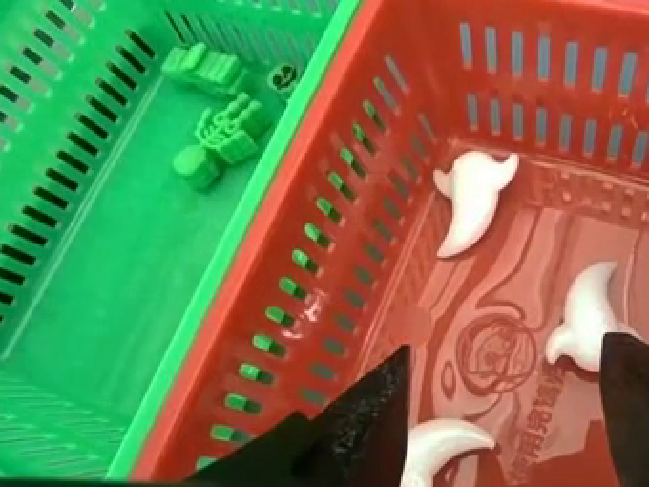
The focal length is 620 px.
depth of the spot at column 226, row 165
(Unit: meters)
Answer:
Somewhere near 0.212 meters.
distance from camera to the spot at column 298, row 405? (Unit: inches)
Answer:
6.2 inches or so.
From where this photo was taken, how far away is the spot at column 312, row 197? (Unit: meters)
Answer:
It's roughly 0.146 meters from the lens.
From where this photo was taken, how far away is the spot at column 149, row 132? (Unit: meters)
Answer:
About 0.230 meters from the camera.
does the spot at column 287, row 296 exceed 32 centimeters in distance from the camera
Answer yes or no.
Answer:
No
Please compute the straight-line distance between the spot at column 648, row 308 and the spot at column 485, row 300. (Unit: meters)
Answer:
Somewhere around 0.043 meters.
